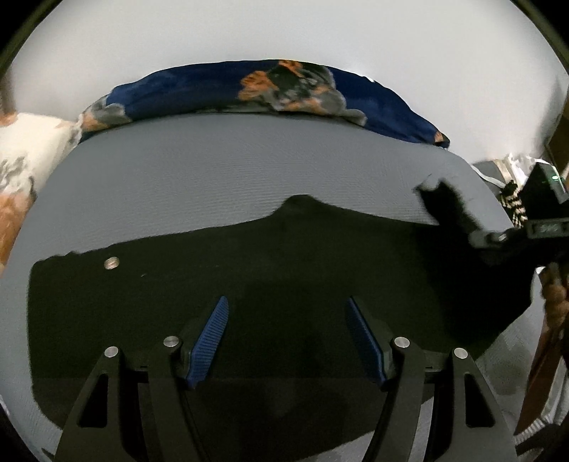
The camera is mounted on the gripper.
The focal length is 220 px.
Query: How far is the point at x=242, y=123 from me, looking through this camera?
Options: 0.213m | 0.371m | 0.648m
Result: 0.371m
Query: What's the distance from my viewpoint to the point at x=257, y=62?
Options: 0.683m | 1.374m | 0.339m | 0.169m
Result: 0.339m
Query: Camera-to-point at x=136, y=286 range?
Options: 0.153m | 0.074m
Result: 0.153m
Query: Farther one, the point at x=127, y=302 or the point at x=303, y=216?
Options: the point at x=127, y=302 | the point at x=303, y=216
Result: the point at x=303, y=216
